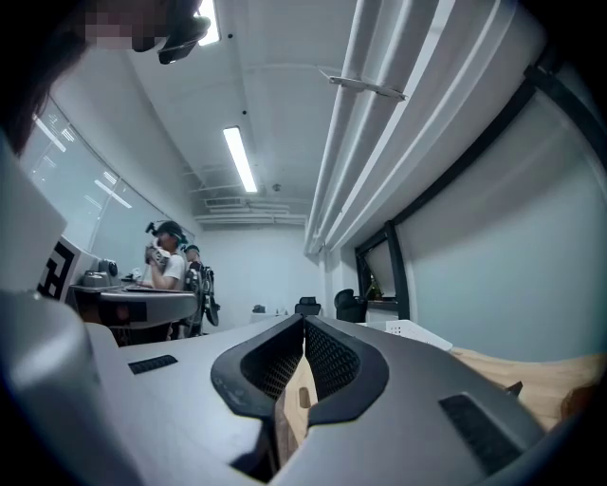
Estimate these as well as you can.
1. Which is nearer in depth, the spot at (293,237) or the spot at (394,312)?
spot at (394,312)
2. What depth does the camera see the spot at (303,278) at? Use cm.
305
3. Depth to the spot at (322,164), please. Use cm.
103
4. Please report the distance between the lens and the spot at (208,144). Use cm.
190
5. how far away is the spot at (255,243) from the camera in this shot
Use cm.
324
6. Give the 3D distance separating the spot at (394,312) and the spot at (293,237). Use cm.
254
7. Range to the spot at (272,196)? Use cm.
320
8. Judging from the image, how far is the spot at (255,243) from the spot at (208,144)? Use cm.
223
